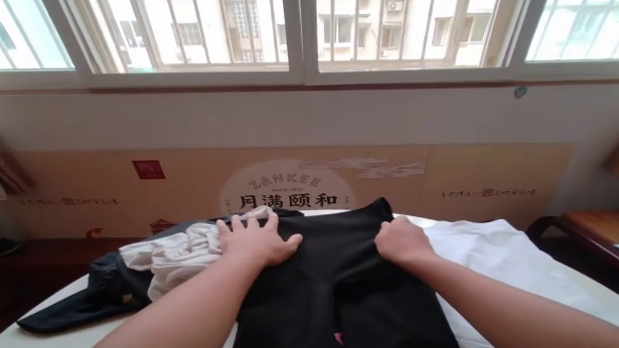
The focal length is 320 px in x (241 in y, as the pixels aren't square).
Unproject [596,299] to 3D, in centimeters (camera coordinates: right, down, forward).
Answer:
(37.0, 20.9, 36.1)

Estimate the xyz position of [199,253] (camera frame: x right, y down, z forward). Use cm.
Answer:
(-15.4, 14.7, 43.0)

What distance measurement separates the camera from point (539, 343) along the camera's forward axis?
20.9 cm

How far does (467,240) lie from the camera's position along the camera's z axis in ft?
1.713

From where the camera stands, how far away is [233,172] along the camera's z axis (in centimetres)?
137.8

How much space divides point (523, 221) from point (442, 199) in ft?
1.494

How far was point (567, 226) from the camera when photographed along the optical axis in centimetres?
118.6

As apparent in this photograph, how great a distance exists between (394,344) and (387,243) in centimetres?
16.9

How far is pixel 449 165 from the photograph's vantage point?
136.2 centimetres

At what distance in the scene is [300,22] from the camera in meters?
1.215

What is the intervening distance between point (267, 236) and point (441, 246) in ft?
0.971

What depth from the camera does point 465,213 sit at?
146.2 centimetres

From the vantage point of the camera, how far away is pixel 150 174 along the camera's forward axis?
138.8 centimetres

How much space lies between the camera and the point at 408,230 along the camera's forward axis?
426mm

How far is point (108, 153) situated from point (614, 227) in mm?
1910

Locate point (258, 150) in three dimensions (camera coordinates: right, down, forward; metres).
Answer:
(-0.195, -0.106, 1.327)

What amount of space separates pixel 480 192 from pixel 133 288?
4.598 feet
